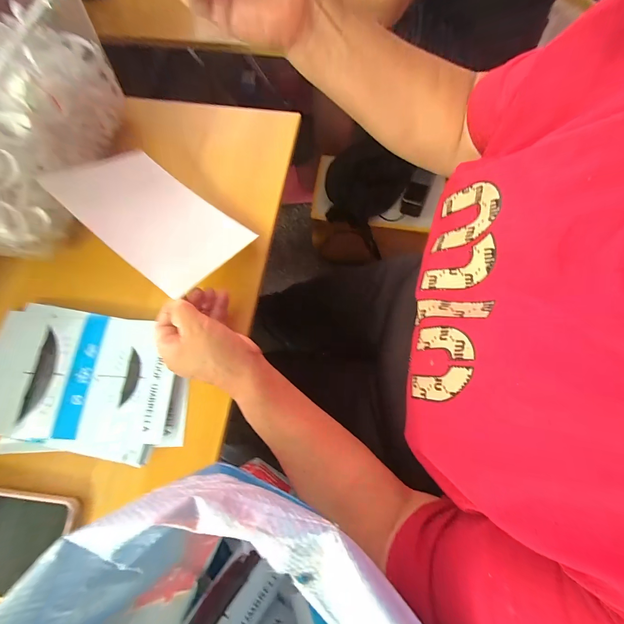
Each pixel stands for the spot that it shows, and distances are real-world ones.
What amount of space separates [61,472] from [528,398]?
1.289ft

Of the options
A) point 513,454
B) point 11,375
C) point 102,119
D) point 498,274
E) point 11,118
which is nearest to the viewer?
point 513,454

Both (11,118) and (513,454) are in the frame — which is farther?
(11,118)

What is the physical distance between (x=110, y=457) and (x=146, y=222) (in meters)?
0.234

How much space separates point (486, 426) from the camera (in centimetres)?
14.6

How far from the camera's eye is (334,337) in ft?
1.615

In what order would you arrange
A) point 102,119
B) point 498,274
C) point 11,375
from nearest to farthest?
point 498,274 → point 11,375 → point 102,119

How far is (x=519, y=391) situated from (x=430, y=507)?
0.121m

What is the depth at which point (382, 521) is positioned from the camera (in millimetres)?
206

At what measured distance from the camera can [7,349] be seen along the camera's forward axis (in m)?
0.309

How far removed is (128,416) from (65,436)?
0.192 ft

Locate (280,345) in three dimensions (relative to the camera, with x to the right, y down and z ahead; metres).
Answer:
(-0.059, 0.062, 0.547)

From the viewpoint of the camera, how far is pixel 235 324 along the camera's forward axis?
0.299 metres

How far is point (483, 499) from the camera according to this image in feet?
0.454

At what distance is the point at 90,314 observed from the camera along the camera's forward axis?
0.313m

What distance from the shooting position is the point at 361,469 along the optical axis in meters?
0.238

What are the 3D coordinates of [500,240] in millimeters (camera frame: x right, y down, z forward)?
(117, -44, 180)

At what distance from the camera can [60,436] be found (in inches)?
10.78

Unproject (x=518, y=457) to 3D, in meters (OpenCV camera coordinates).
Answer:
(0.092, 0.065, 0.130)

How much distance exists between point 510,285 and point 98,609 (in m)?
0.287

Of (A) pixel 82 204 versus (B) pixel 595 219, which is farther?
(A) pixel 82 204

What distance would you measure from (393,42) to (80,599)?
0.428 m

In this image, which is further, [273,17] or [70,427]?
[70,427]
